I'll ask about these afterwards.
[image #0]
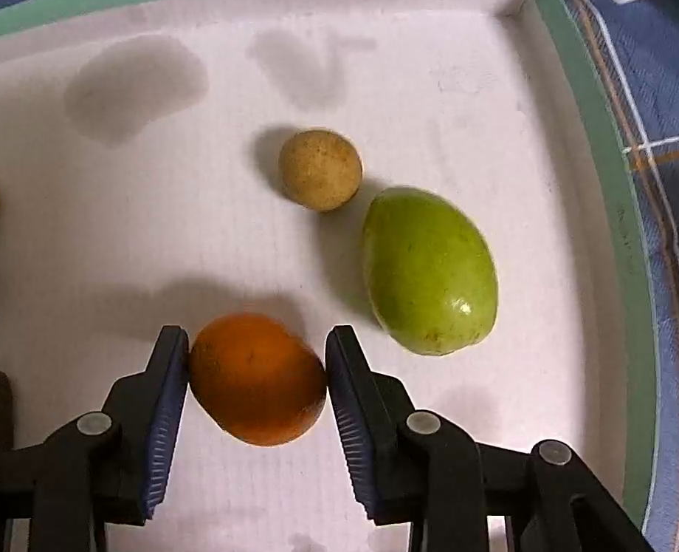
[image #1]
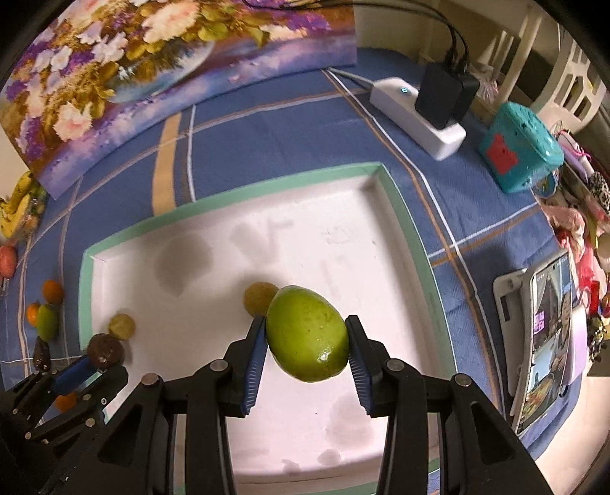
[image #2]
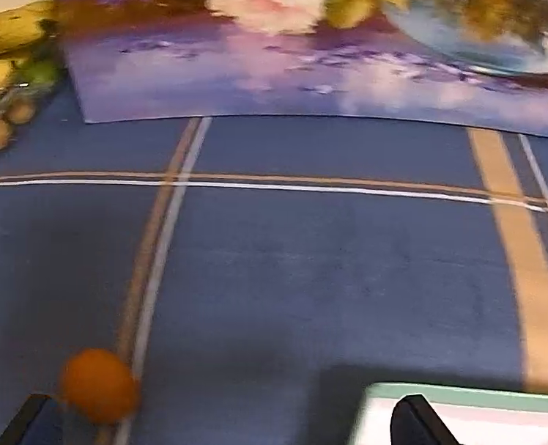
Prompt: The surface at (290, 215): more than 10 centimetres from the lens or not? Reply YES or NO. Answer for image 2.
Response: YES

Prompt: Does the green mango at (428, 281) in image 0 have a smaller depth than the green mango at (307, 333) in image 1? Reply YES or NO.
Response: NO

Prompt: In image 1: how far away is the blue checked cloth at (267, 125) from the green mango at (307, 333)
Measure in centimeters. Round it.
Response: 22

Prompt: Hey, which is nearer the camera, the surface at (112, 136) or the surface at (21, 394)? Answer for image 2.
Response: surface at (21, 394)

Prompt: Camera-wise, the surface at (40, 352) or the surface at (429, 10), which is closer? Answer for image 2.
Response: surface at (40, 352)

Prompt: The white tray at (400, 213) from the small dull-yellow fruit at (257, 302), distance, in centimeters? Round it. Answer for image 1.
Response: 11

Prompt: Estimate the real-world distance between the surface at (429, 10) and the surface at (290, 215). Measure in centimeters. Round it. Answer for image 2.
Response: 16

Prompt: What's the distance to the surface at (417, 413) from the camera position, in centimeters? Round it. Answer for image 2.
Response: 9

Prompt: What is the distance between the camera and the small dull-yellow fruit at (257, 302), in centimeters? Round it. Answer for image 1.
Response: 14

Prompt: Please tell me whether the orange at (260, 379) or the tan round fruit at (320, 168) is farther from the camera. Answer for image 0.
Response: tan round fruit

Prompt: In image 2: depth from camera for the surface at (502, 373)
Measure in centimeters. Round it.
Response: 19

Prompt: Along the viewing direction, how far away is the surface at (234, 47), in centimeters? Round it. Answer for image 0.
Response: 16

